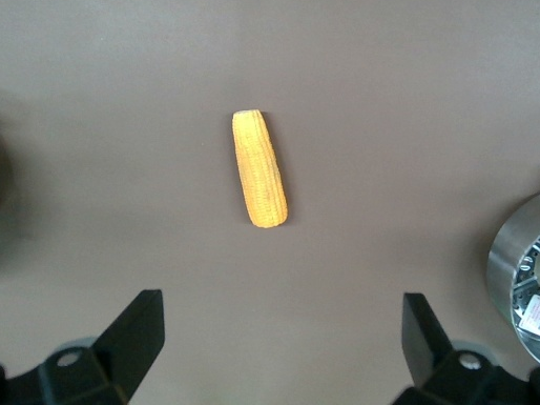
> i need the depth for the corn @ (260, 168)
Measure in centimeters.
51.0 centimeters
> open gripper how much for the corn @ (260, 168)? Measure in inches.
2.0 inches
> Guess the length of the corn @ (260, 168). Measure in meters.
0.152 meters
